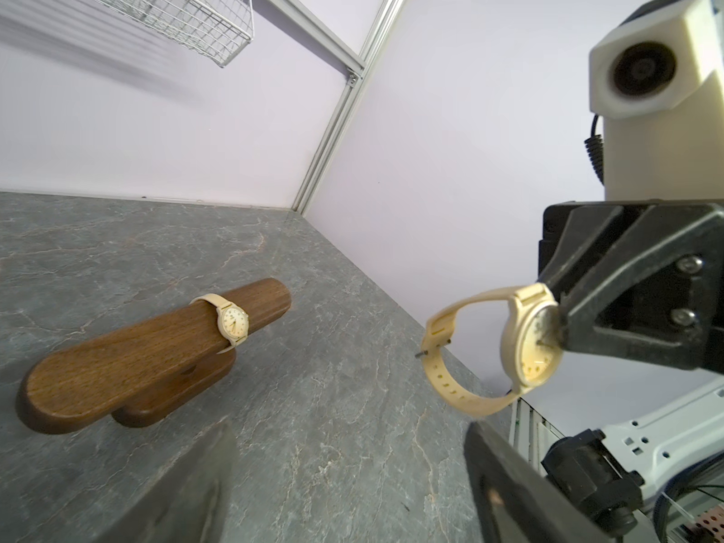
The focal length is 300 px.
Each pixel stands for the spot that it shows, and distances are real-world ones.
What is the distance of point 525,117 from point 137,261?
0.753 meters

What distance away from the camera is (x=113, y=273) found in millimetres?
366

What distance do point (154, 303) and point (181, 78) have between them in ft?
1.219

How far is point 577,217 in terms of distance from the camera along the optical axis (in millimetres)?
145

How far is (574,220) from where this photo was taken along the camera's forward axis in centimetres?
14.5

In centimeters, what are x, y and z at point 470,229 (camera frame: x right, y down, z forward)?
(24.8, -9.1, 71.9)

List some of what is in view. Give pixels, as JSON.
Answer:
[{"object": "cream watch", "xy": [529, 343]}]

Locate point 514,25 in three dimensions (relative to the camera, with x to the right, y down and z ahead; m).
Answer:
(0.313, -0.477, 0.645)

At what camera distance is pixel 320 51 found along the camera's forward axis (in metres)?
0.692

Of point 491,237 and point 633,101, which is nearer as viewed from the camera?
point 633,101

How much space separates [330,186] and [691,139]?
0.814 m

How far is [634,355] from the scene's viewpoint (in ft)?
0.365

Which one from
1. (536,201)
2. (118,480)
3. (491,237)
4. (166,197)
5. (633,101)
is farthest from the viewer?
(491,237)

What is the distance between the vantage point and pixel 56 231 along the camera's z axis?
36.6 cm

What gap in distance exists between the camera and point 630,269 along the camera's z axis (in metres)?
0.102

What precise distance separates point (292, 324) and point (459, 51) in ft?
2.218

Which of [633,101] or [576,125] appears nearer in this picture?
[633,101]

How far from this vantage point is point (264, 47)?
1.906ft
